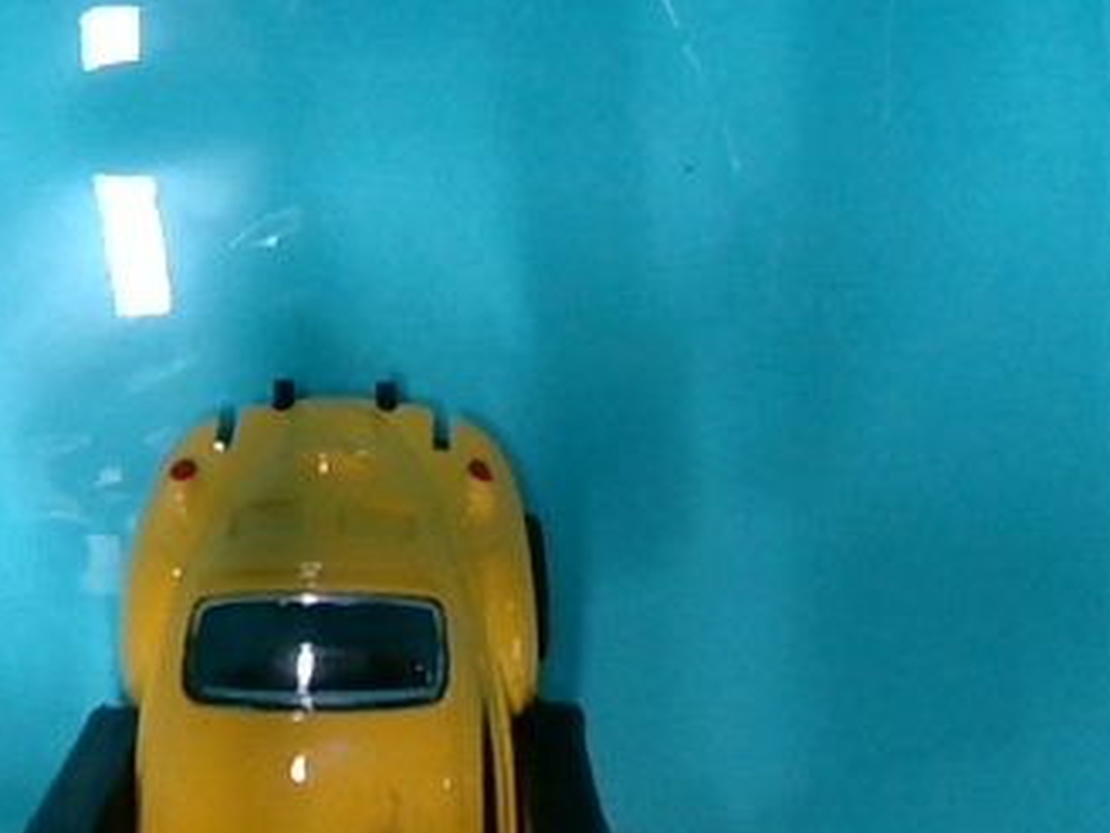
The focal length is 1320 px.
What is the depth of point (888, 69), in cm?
16.0
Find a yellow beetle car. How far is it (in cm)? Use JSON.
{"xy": [340, 567], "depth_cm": 13.3}
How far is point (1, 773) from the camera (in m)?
0.17
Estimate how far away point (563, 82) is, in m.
0.16
